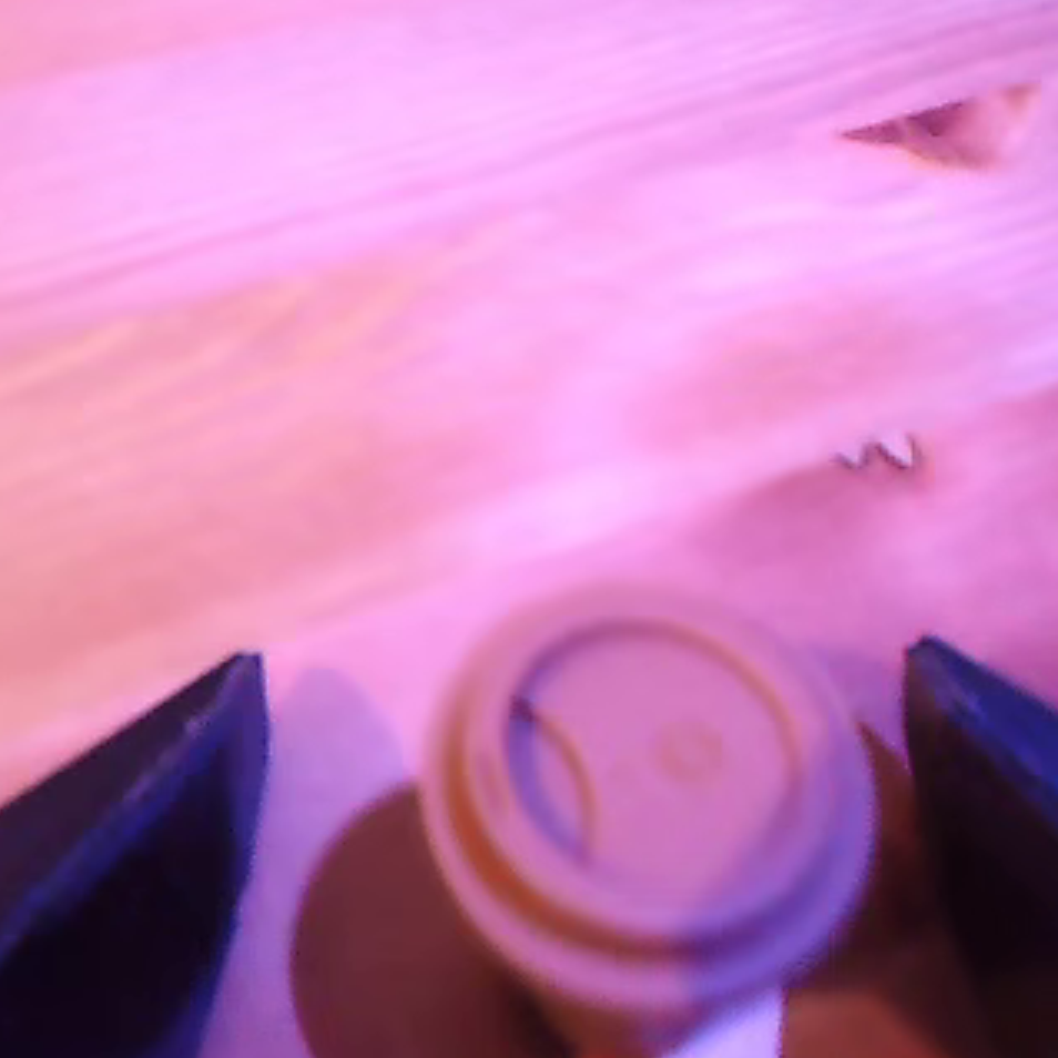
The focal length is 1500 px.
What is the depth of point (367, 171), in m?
0.185
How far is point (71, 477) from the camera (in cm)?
15.3
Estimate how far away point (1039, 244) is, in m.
0.179
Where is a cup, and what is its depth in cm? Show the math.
Pixel: (647, 780)
Opposite edges: (541, 605), (755, 992)
Size in pixels = sqrt((755 - 541)**2 + (992 - 605)**2) = 442 px
Physical size ~ 3.0 cm
Depth = focal length * physical size / size in pixels = 1500 * 3.0 / 442 = 10.2 cm
